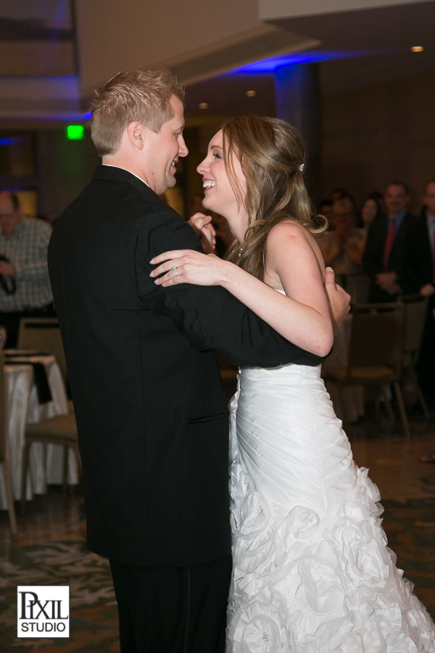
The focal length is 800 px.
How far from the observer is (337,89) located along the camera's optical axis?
432 inches

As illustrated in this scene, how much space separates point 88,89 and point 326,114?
3604mm

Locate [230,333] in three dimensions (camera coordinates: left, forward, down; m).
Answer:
(-0.03, 1.61, 0.01)

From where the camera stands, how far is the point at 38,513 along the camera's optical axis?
4.70 metres

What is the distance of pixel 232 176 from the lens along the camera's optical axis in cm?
210

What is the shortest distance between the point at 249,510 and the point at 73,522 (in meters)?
2.66

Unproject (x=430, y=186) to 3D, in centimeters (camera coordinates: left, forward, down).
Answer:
(-181, 680, -119)

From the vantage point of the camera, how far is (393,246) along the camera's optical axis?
722 centimetres

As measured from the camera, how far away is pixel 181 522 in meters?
1.73

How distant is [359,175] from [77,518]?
8.27 m

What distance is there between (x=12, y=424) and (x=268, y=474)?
9.86 feet

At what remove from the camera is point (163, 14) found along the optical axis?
8.49 m

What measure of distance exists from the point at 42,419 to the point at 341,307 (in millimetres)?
3086

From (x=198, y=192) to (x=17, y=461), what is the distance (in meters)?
10.3

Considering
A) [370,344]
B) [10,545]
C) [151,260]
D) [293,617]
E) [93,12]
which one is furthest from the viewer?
[93,12]

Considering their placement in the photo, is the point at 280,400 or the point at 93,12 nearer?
the point at 280,400

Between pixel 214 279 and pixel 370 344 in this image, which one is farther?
pixel 370 344

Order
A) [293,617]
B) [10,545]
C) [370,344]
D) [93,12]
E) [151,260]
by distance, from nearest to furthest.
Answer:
[151,260] → [293,617] → [10,545] → [370,344] → [93,12]

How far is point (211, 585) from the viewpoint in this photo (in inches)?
70.5

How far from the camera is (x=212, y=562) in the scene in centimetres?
180

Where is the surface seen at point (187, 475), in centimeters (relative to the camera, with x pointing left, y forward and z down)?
(7, 173, 32)

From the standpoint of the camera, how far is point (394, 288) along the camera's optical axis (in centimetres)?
710

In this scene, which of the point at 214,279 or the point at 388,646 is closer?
the point at 214,279
